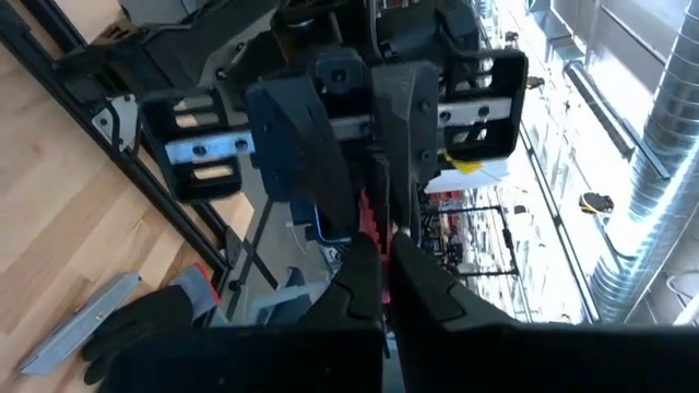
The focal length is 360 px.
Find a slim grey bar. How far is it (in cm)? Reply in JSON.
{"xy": [81, 320], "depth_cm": 39.5}
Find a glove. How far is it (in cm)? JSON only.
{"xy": [164, 320], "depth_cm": 51.1}
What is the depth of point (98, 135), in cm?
44.7
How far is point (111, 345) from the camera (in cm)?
43.2
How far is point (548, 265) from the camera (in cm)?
419.6
